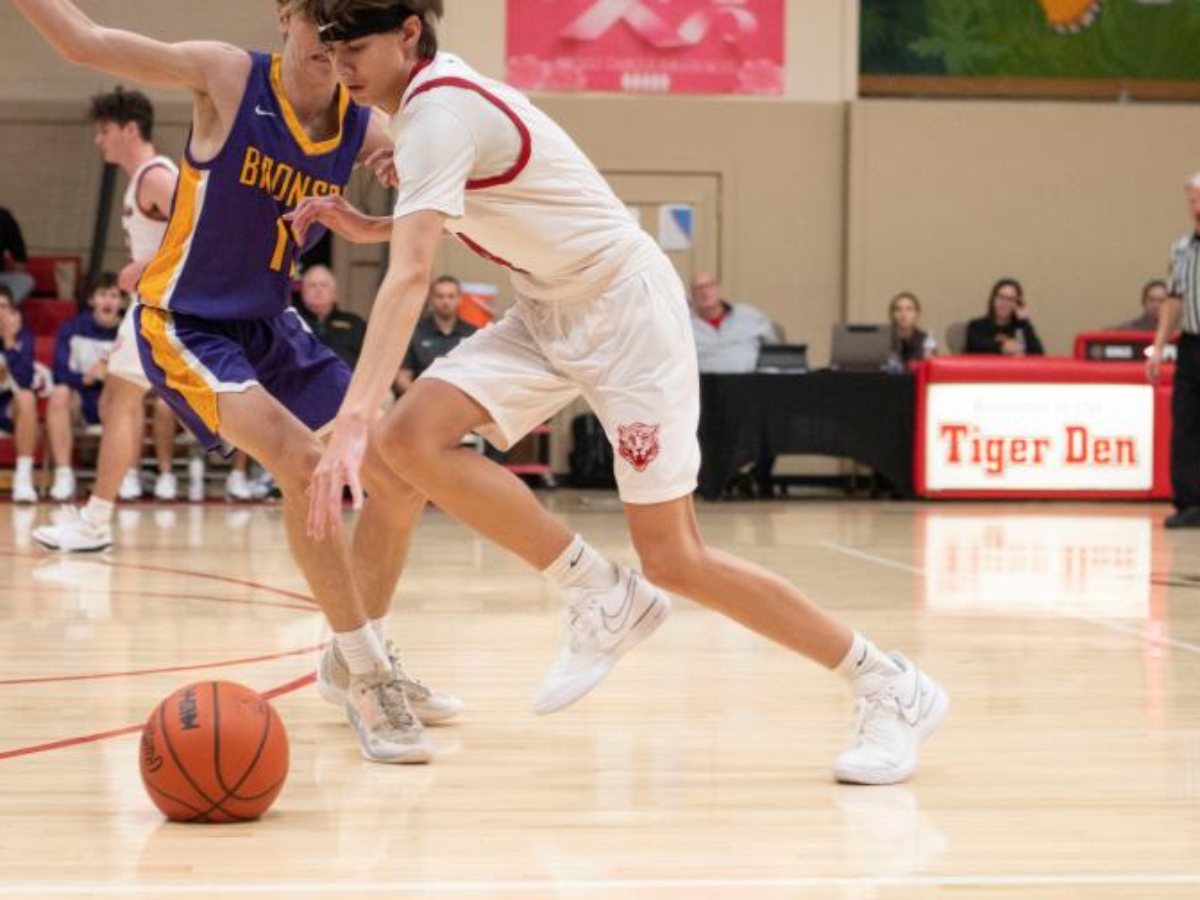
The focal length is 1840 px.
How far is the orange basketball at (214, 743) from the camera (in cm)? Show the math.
Edges: (138, 754), (290, 754)
Physical size ~ 27.2 cm
Size in pixels = 290 - 138 = 152 px
Depth = focal length * physical size / size in pixels = 1840 * 27.2 / 152 = 329.3 cm
